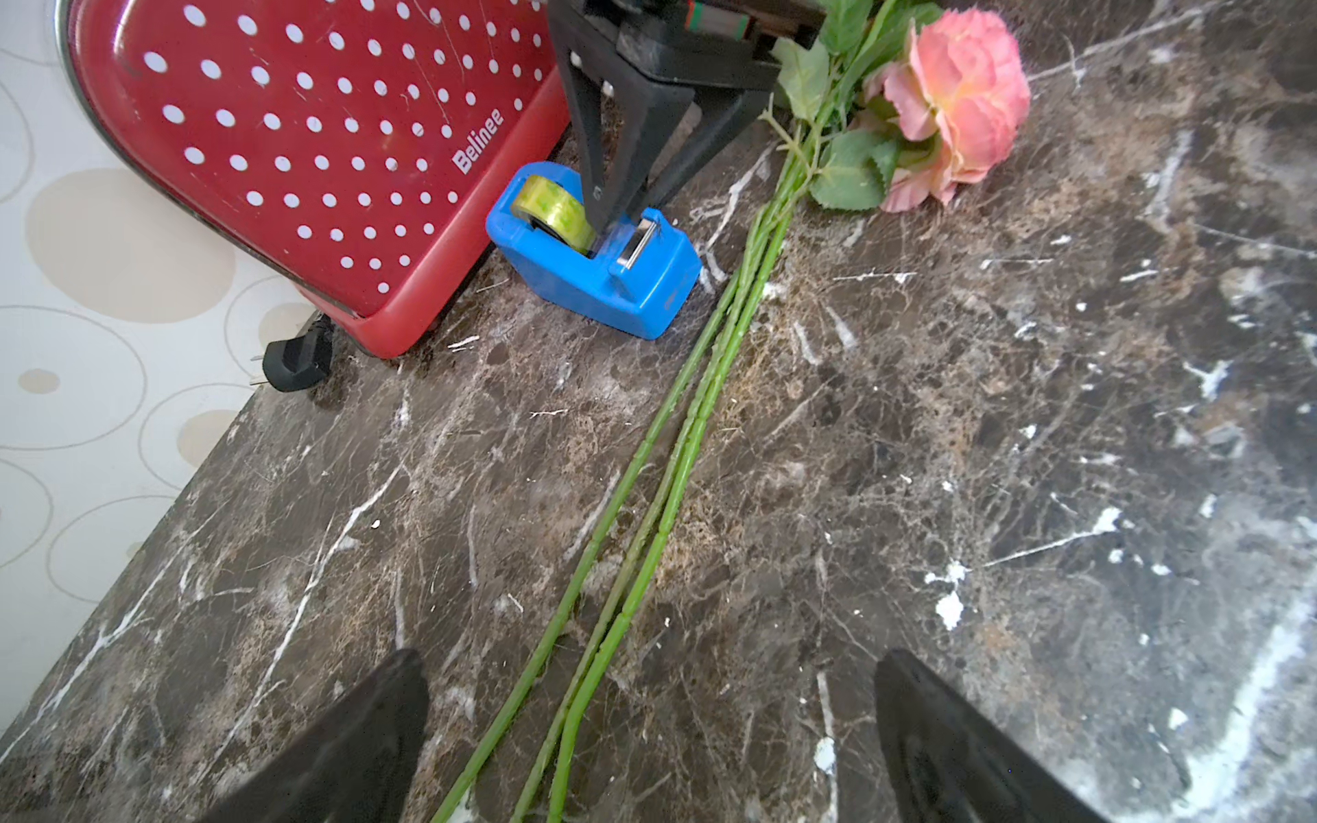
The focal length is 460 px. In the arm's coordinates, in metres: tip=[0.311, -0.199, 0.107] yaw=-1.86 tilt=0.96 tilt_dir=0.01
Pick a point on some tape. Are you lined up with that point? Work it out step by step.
Tape: pixel (546, 207)
Going straight down, the gripper lands at: (756, 654)
Error right in the picture ~ -0.073 m
Error up in the picture ~ 0.189 m
Picture right, in the arm's axes = (cos(yaw), sin(yaw)) = (cos(-1.86), sin(-1.86)) = (-0.285, -0.958)
Picture up, in the arm's axes = (-sin(yaw), cos(yaw)) = (0.958, -0.285)
Move = error right * picture right + error up * picture up = -0.073 * (-0.285, -0.958) + 0.189 * (0.958, -0.285) = (0.202, 0.016) m
New position = tip + move = (0.311, -0.199) + (0.202, 0.016) = (0.513, -0.183) m
Length of the move = sqrt(0.202**2 + 0.016**2) = 0.203 m
Lined up (within 0.02 m)? 0.203 >= 0.02, so no
